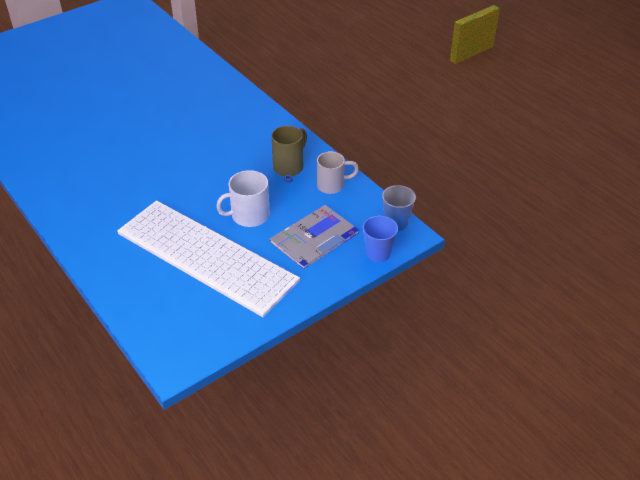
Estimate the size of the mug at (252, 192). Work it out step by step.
True span ≈ 12.7 cm
Endpoints: (236, 221), (262, 174)
Span in the image = √((262 − 236)² + (221 − 174)²) = 54 px
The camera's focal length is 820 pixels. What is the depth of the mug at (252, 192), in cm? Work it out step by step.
Distance from the camera = focal length × true span / span in the image = 820 × 12.7 / 54 = 192.9 cm
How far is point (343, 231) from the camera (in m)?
1.90
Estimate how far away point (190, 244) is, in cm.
186.0
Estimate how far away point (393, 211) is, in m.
1.86
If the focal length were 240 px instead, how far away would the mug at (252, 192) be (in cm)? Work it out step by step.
Distance from the camera = focal length × true span / span in the image = 240 × 12.7 / 54 = 56.4 cm
